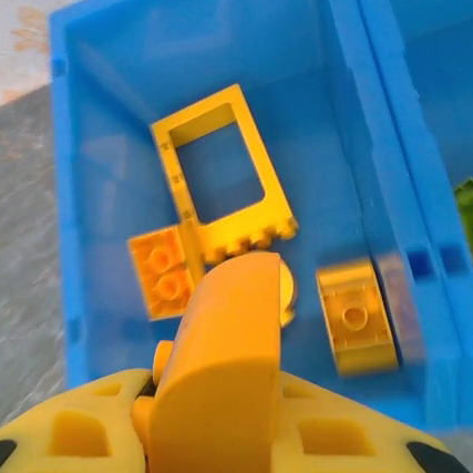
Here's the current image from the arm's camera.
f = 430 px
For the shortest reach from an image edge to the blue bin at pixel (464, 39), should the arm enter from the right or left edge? Right
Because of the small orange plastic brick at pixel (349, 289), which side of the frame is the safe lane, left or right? Left
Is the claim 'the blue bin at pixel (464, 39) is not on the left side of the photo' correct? Yes
